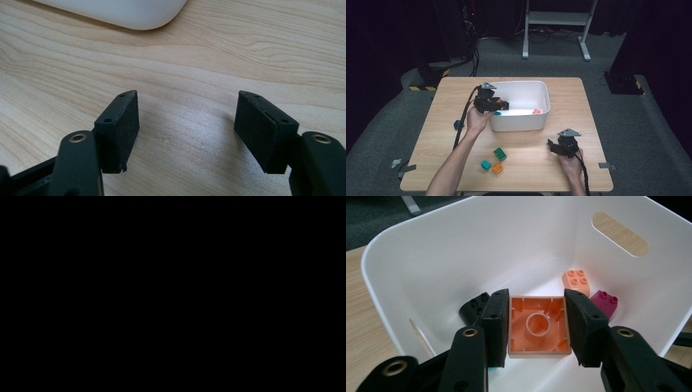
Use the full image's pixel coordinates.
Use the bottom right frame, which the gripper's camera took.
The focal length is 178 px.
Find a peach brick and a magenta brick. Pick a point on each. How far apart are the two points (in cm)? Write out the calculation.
Peach brick: at (577, 280), depth ≈ 27.5 cm
Magenta brick: at (604, 303), depth ≈ 25.1 cm
Difference in the image plane ≈ 4.6 cm
Depth difference = 27.5 - 25.1 = 2.4 cm
Total distance = sqrt(difference in the image plane^2 + depth difference^2) = sqrt(4.6^2 + 2.4^2) = 5.2 cm
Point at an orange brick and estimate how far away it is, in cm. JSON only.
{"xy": [539, 326], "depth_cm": 10.4}
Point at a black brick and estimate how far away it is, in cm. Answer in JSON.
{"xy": [472, 307], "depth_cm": 23.6}
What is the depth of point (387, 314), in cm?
9.9
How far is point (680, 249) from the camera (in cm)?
18.5
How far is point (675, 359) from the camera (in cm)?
25.6
